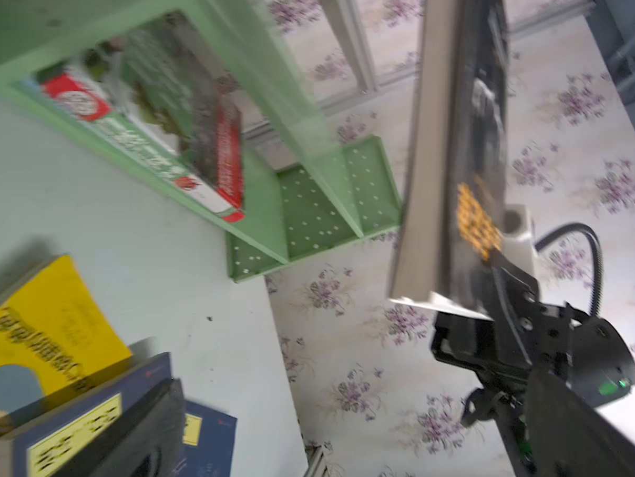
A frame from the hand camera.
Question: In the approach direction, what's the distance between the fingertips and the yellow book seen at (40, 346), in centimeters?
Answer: 16.4 cm from the fingertips.

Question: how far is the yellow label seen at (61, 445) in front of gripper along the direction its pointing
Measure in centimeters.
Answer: Around 11.4 cm forward.

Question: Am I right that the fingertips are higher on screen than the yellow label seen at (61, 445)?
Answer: Yes.

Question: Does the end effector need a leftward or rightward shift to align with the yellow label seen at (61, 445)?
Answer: The answer is left.

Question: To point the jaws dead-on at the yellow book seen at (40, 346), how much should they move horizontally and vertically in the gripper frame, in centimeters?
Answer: Go 28.8 cm to the left and 17.5 cm down.

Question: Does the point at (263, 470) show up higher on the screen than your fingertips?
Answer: No.

